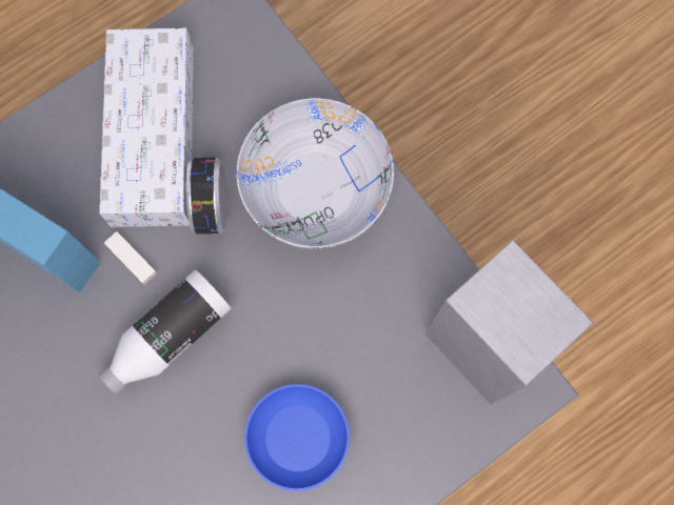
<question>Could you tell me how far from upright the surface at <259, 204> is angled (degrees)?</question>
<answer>Approximately 42 deg</answer>
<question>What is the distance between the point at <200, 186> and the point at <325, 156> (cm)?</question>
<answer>Approximately 16.9 centimeters</answer>
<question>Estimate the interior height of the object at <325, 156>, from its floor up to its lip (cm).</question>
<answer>Approximately 5.7 centimeters</answer>
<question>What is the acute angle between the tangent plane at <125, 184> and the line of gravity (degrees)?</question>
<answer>Approximately 90 deg</answer>
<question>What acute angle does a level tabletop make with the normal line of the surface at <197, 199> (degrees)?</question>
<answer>Approximately 68 deg</answer>
